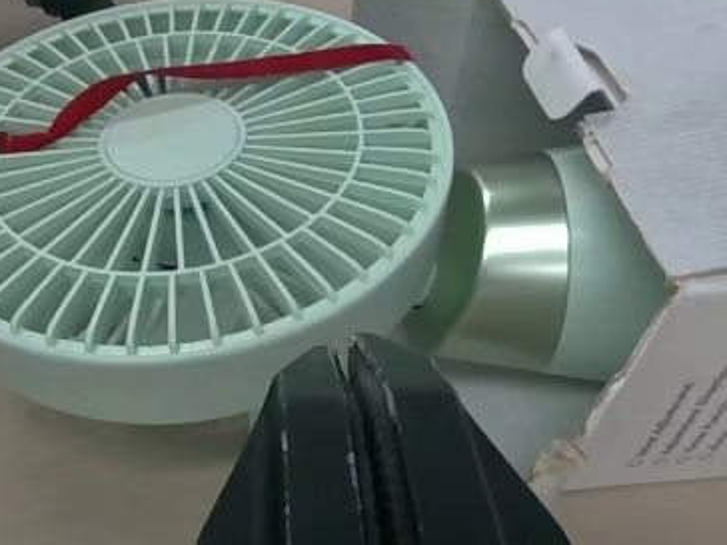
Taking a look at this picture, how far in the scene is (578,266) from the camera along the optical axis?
0.198m

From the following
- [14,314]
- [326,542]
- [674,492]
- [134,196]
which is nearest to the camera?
[326,542]

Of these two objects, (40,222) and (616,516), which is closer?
(40,222)

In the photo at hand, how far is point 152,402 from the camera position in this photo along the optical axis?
16.3 cm

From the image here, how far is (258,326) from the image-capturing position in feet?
0.528

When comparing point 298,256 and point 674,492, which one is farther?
point 674,492

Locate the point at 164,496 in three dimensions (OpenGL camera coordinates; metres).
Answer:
(-0.054, -0.061, -0.204)

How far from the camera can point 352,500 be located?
63 millimetres

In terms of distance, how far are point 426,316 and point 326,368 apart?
139mm

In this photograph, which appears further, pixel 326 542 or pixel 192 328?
pixel 192 328

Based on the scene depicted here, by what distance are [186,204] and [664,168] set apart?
0.110 meters

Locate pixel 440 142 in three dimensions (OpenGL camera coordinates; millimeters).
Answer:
(19, 32, -198)

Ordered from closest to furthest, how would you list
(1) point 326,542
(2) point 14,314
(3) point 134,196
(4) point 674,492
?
(1) point 326,542 → (2) point 14,314 → (3) point 134,196 → (4) point 674,492

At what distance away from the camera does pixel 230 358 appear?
0.520 ft

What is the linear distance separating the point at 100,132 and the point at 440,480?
6.60 inches

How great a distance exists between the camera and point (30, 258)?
0.560 ft

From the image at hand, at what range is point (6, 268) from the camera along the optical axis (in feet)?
0.555

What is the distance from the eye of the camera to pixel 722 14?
0.730ft

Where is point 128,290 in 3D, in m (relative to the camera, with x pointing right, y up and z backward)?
(-0.051, -0.004, -0.166)

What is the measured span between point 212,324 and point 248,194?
40 mm

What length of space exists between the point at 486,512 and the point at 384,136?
0.481 feet

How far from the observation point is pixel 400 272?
17.5 centimetres

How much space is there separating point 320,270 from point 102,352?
0.050 metres
